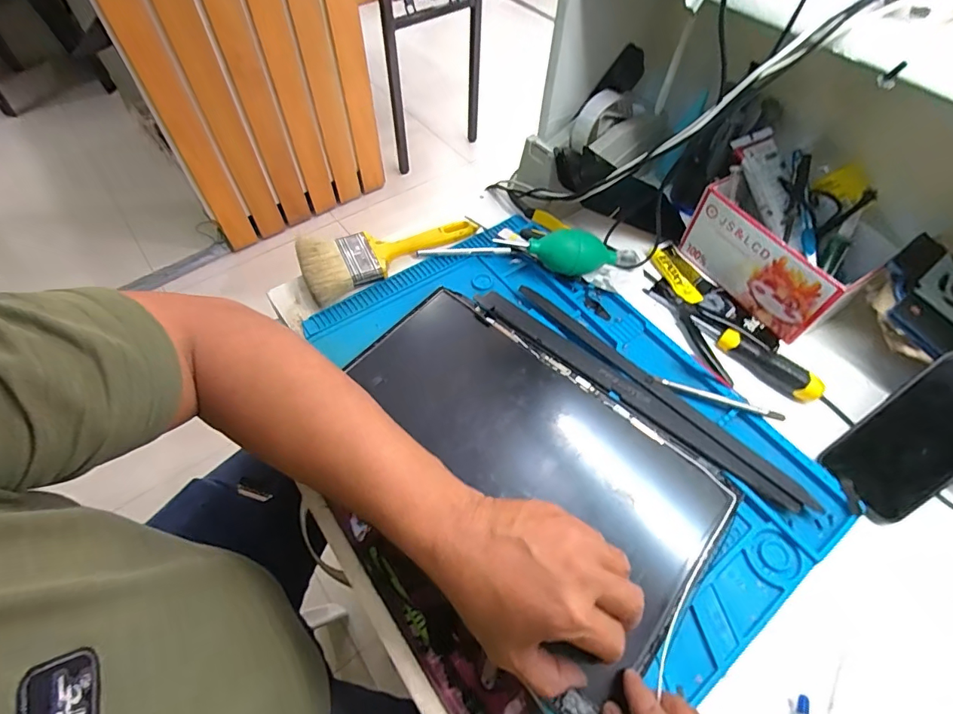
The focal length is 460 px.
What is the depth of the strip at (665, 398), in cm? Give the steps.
Edge pixels: (520, 287), (819, 510)
Real span parallel to the image plane ≈ 37.5 cm
Span in the image = sqrt((819 - 520)^2 + (510 - 287)^2) = 373 px
Depth = focal length * real span / span in the image = 460 * 37.5 / 373 = 46.2 cm
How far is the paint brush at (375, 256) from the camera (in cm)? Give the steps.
Edge pixels: (316, 304), (480, 224)
Real span parallel to the image plane ≈ 21.7 cm
Span in the image = sqrt((480 - 316)^2 + (304 - 224)^2) = 182 px
Depth = focal length * real span / span in the image = 460 * 21.7 / 182 = 54.8 cm
